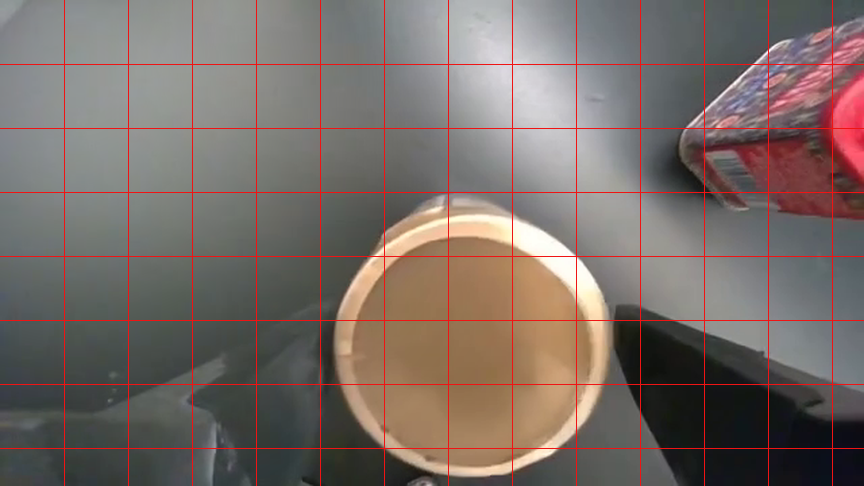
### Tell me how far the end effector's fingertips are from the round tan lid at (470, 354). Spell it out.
Two centimetres

